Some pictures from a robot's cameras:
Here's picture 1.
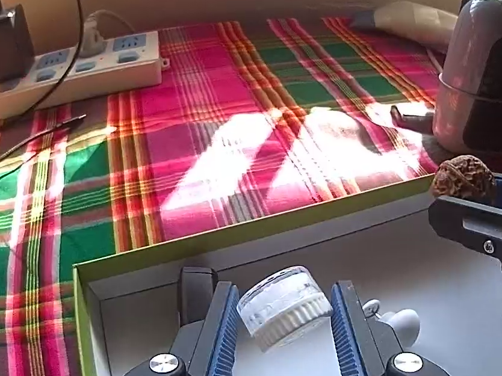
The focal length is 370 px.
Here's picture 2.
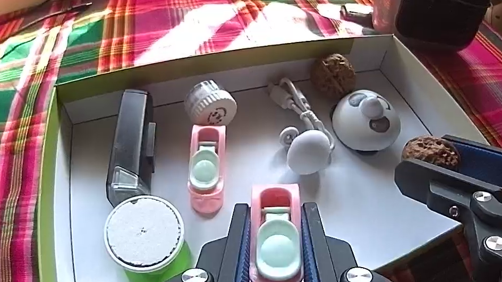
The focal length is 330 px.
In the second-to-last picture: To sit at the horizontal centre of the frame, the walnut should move left.
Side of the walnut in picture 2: right.
